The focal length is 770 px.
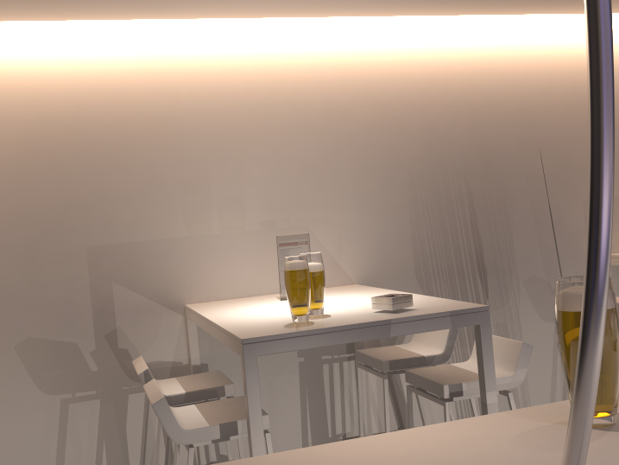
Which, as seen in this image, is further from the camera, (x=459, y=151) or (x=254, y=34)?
(x=459, y=151)

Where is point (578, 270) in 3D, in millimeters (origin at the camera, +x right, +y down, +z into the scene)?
(1718, 240, 4897)

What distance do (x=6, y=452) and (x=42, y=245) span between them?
3.49 feet

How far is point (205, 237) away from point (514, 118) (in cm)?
207

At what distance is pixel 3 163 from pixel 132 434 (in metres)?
1.56

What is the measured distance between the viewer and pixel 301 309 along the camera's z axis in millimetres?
3003

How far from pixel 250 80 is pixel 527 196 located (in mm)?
1876

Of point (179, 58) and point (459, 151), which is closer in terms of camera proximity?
point (179, 58)

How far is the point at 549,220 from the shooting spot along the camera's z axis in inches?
190

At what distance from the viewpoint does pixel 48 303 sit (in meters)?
3.96

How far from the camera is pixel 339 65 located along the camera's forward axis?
4.44 meters

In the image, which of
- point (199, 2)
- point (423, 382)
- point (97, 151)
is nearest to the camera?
point (423, 382)

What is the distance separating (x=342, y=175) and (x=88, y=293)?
1556 mm

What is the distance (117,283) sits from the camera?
4061mm

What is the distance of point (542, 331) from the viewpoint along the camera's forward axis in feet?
15.8

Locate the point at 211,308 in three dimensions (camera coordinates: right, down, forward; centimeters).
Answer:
(-49, 38, 387)

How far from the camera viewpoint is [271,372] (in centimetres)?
430

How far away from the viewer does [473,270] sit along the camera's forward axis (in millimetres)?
4677

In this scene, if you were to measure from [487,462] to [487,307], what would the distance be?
6.22 ft

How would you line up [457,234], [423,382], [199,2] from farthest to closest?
[457,234], [199,2], [423,382]

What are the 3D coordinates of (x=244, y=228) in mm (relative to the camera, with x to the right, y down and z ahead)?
(-361, -22, 4266)

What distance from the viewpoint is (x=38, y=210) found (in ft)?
13.0

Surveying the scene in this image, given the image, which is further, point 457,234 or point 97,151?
point 457,234
